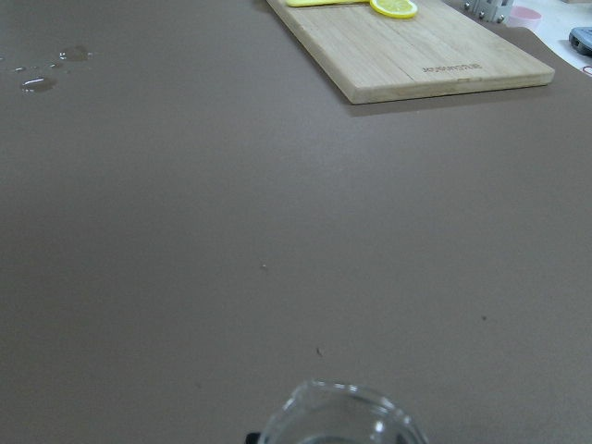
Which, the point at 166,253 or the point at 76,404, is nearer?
the point at 76,404

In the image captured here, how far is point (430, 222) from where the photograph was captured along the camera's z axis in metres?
0.289

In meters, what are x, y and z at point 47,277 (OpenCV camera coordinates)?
(-0.135, 0.031, 0.231)

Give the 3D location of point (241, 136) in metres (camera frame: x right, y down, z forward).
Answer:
(-0.045, -0.068, 0.345)

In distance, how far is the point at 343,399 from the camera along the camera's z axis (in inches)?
7.57

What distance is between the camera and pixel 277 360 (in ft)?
0.681

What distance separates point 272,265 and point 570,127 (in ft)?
1.091

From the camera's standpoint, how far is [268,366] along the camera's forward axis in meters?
0.205

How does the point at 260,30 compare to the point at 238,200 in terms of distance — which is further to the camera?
the point at 260,30

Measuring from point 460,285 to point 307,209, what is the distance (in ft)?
0.349

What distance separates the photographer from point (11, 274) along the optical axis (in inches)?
9.07

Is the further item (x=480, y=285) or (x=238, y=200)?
(x=238, y=200)

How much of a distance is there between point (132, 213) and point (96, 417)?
0.418 ft

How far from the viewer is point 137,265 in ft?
0.795

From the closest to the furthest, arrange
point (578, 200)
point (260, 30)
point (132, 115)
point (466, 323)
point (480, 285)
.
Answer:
point (466, 323) → point (480, 285) → point (578, 200) → point (132, 115) → point (260, 30)

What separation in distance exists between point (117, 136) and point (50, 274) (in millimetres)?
136

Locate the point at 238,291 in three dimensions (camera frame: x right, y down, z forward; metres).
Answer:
(-0.032, 0.039, 0.235)

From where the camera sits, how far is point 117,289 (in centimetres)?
22.9

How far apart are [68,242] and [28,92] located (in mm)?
196

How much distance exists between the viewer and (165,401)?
0.189 m

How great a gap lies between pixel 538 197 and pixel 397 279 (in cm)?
14.9

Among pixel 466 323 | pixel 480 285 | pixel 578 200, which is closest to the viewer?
pixel 466 323

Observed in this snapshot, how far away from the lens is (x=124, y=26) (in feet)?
1.597
